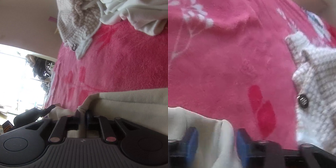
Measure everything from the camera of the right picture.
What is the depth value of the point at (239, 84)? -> about 236 mm
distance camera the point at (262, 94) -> about 265 mm
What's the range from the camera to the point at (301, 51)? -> about 385 mm
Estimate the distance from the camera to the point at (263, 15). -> about 361 mm
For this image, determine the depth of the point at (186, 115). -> about 142 mm
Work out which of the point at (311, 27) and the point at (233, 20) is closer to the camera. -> the point at (233, 20)
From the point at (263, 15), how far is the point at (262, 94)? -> about 172 mm
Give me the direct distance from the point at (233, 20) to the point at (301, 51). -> about 170 mm
